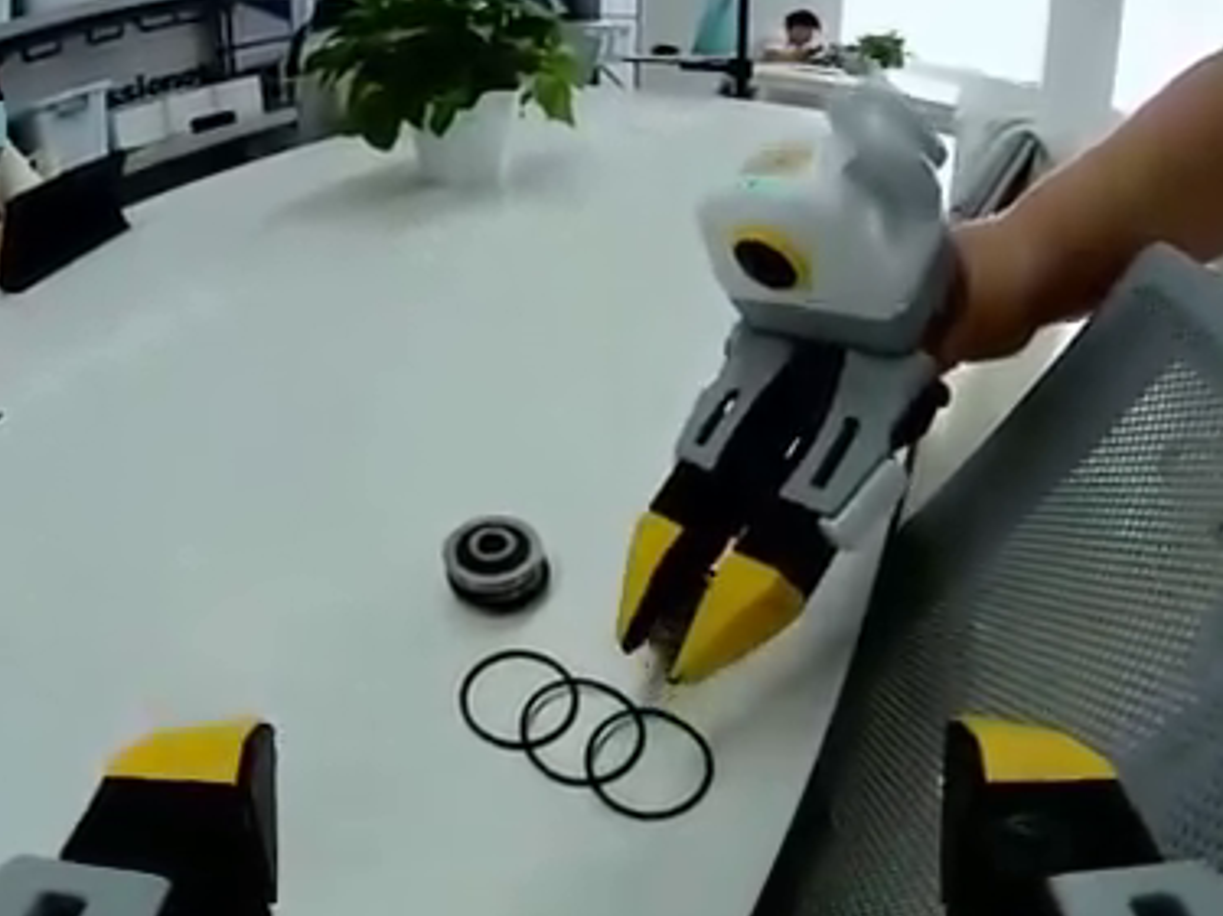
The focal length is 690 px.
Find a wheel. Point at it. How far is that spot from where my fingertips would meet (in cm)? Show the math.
Where the fingertips would meet: at (658, 742), depth ≈ 11.6 cm
Wheel: at (494, 565), depth ≈ 27.1 cm
Ahead = object depth − fingertip depth = 27.1 − 11.6 = 15.5 cm
Right of the fingertips ≈ -6.2 cm
Down from the fingertips ≈ 0.1 cm
Straight-line distance = √(ahead² + right² + down²) = √(15.5² + (-6.2)² + 0.1²) = 16.7 cm
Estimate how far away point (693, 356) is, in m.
0.466
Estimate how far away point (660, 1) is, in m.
4.764
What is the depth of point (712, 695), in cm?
24.4
